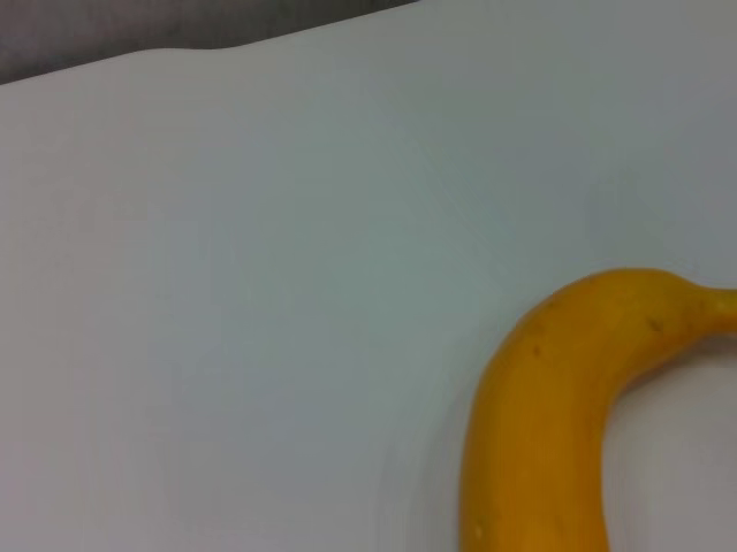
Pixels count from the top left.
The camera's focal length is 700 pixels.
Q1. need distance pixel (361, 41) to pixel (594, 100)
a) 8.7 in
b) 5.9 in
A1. b) 5.9 in

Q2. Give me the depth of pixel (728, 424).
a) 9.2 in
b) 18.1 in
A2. a) 9.2 in

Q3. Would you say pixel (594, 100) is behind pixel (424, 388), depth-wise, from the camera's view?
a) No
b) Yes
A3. b) Yes

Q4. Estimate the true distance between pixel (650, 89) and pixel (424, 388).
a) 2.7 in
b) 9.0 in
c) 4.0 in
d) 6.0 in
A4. b) 9.0 in

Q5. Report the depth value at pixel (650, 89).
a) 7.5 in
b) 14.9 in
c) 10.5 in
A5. b) 14.9 in

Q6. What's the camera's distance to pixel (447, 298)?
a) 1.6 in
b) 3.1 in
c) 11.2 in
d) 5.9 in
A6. c) 11.2 in

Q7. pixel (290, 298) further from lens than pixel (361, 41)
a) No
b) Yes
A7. a) No

